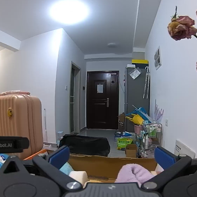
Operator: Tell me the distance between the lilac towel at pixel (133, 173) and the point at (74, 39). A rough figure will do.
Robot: 3.7 m
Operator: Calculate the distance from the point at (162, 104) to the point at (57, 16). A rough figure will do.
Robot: 2.6 m
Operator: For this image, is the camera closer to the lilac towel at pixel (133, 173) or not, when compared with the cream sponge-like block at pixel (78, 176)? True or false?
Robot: true
